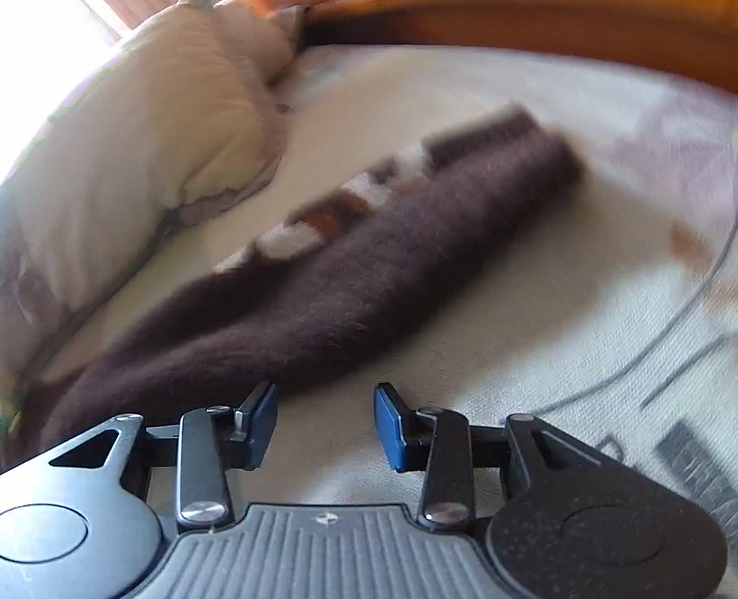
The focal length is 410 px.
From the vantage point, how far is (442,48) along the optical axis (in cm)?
37.1

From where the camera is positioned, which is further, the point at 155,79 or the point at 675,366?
the point at 155,79

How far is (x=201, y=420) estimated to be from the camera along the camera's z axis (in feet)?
0.282

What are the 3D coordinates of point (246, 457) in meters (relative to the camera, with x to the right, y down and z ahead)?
(-0.029, 0.039, 0.092)

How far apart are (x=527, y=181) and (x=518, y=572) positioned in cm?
15.8

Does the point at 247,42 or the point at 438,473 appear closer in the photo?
the point at 438,473

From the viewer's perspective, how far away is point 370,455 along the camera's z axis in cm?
14.6

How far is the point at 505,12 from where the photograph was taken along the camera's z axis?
0.259 m

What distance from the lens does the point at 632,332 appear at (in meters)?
0.115

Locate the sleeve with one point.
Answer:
(341, 272)

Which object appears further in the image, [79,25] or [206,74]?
[79,25]

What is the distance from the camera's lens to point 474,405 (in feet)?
0.447

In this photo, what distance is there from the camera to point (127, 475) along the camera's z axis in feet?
0.198

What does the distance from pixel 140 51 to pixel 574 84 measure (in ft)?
1.646

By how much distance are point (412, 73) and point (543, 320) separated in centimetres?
31.9

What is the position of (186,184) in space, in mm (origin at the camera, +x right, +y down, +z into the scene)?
(-189, -122, 389)

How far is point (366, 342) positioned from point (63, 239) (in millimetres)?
440

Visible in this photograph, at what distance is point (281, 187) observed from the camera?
14.25 inches
